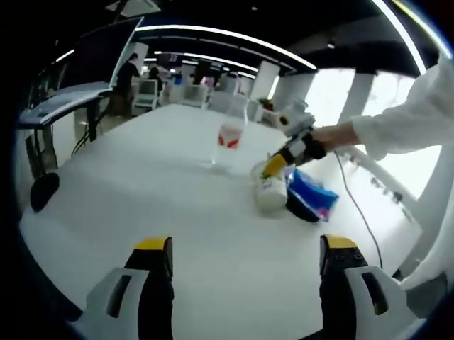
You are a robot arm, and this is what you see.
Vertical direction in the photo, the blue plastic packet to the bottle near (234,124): up.
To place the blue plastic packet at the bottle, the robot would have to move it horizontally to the left in the image.
